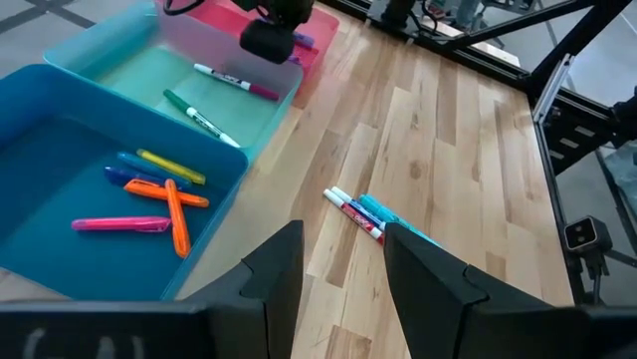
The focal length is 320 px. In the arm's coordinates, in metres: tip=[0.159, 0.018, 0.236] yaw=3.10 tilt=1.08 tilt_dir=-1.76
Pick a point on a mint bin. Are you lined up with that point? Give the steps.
Mint bin: pixel (139, 90)
Spot straight below the gripper: below the image
Gap right in the image ≈ -0.210 m
Gap up in the image ≈ 0.323 m
Image right, in the arm's axes = (cos(yaw), sin(yaw)) = (cos(3.10), sin(3.10)) = (-0.999, 0.042)
Image up, in the arm's axes = (-sin(yaw), cos(yaw)) = (-0.042, -0.999)
Move = gap right · image right + gap up · image up = -0.210 · (-0.999, 0.042) + 0.323 · (-0.042, -0.999) = (0.196, -0.331) m
Goal = tip + move = (0.159, 0.018) + (0.196, -0.331) = (0.355, -0.313) m
Distance to move = √(0.196² + (-0.331)²) = 0.385 m
Lined up (within 0.02 m)? 0.385 ≥ 0.02, so no
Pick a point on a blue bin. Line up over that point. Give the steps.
Blue bin: pixel (60, 160)
Spot straight below the gripper: below the image
Gap right in the image ≈ -0.246 m
Gap up in the image ≈ 0.189 m
Image right, in the arm's axes = (cos(yaw), sin(yaw)) = (cos(3.10), sin(3.10)) = (-0.999, 0.042)
Image up, in the arm's axes = (-sin(yaw), cos(yaw)) = (-0.042, -0.999)
Move = gap right · image right + gap up · image up = -0.246 · (-0.999, 0.042) + 0.189 · (-0.042, -0.999) = (0.238, -0.199) m
Goal = tip + move = (0.159, 0.018) + (0.238, -0.199) = (0.397, -0.181) m
Distance to move = √(0.238² + (-0.199)²) = 0.310 m
Lined up already (within 0.02 m)? 0.310 ≥ 0.02, so no
